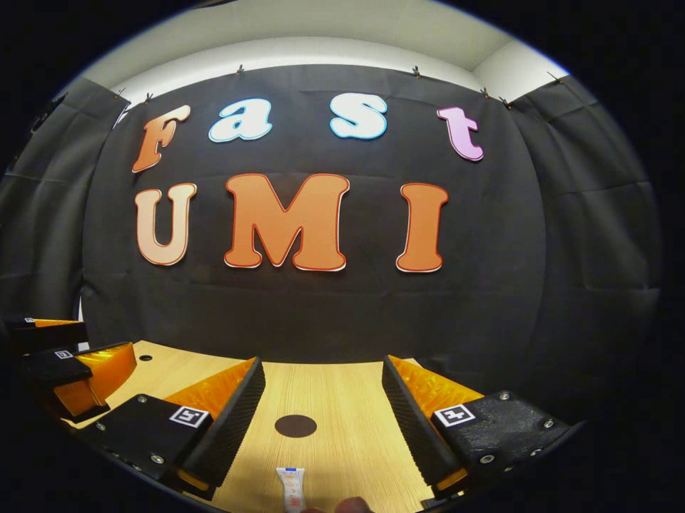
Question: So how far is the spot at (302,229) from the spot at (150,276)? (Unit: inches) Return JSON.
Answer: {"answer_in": 22.2}

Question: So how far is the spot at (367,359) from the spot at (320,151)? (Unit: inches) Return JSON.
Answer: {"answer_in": 29.8}

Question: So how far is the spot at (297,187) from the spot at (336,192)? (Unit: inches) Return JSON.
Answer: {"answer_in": 4.4}

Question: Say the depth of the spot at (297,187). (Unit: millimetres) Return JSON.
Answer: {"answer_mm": 617}

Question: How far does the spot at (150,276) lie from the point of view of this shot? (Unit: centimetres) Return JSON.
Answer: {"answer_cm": 57.7}

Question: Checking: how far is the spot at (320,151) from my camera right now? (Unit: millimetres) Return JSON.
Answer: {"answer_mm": 616}

